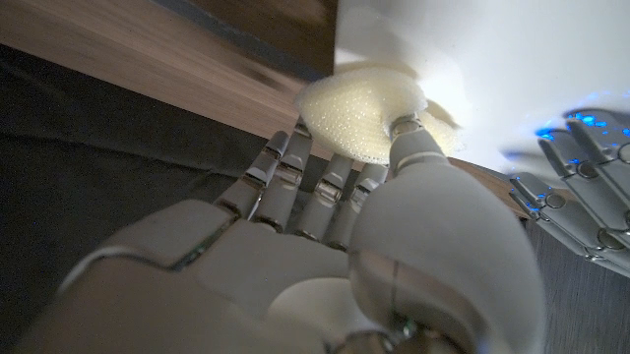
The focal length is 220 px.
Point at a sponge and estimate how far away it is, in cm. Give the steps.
Position in the image: (350, 104)
Opposite edges: (367, 67), (382, 164)
Span in pixels = √((382 - 367)² + (164 - 67)²) = 98 px
Real span ≈ 5.2 cm
Distance from the camera = focal length × real span / span in pixels = 220 × 5.2 / 98 = 11.7 cm
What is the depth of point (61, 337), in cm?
4.4
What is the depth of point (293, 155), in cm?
13.3
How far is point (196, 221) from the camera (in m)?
0.072
